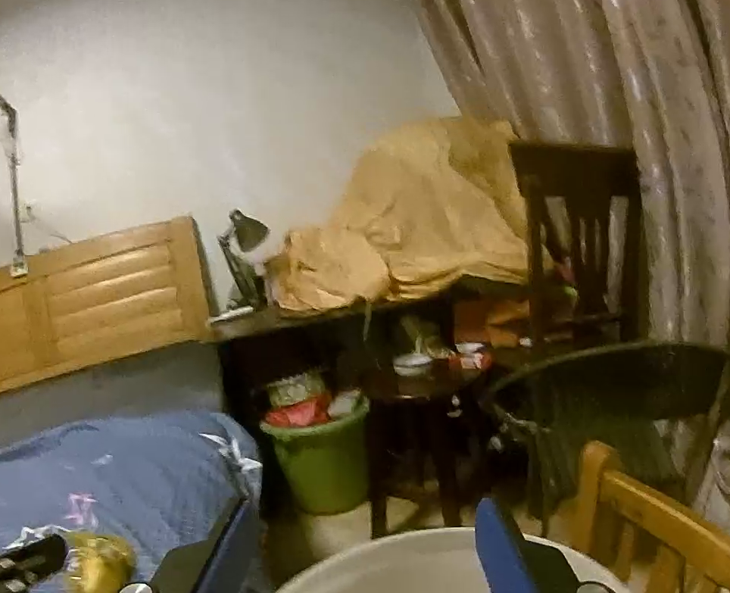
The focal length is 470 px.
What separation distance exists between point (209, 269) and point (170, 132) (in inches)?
25.90

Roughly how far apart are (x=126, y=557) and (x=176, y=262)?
1.667 metres

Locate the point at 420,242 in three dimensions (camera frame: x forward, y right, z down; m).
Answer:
(1.515, 0.180, -0.178)

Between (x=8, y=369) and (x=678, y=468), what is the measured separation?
2.420 m

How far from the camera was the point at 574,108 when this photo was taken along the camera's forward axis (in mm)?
1302

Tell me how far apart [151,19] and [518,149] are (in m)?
1.905

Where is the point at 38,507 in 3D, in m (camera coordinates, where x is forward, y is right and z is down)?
(0.481, -0.460, 0.268)

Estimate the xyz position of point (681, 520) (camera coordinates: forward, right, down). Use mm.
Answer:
(276, 256, 165)

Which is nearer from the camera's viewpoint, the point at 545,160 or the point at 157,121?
the point at 545,160

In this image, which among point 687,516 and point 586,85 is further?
point 586,85

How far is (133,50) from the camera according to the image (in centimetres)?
178.6

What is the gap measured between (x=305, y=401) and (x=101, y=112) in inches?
63.80

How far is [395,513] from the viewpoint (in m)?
1.240

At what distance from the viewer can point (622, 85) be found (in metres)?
1.055

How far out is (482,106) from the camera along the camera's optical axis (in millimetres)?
1764

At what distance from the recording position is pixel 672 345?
22.24 inches

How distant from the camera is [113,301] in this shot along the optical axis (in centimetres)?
175.4

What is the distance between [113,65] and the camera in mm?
1761

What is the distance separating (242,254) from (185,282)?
10.66 inches

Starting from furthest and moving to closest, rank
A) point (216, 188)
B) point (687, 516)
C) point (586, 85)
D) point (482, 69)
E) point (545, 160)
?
point (216, 188)
point (482, 69)
point (586, 85)
point (545, 160)
point (687, 516)

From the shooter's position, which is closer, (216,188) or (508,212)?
(508,212)

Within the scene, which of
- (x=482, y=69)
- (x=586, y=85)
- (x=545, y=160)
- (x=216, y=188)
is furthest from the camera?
(x=216, y=188)

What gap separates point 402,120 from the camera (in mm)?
2166
